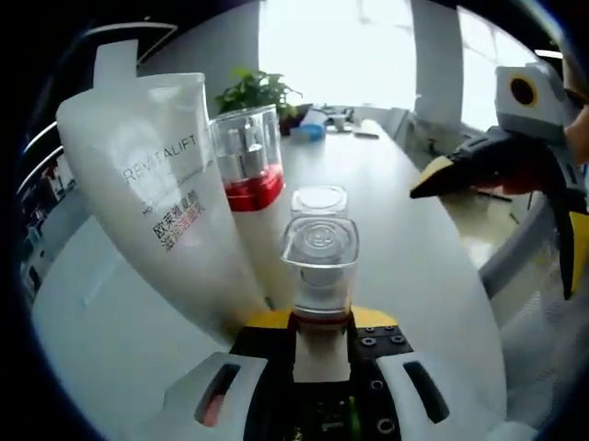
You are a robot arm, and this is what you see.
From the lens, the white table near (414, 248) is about 23 cm away.
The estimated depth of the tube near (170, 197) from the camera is 4 cm.
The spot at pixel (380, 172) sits 44 cm from the camera.
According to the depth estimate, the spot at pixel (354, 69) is 151 cm from the camera.
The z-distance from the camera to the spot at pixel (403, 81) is 147 cm.
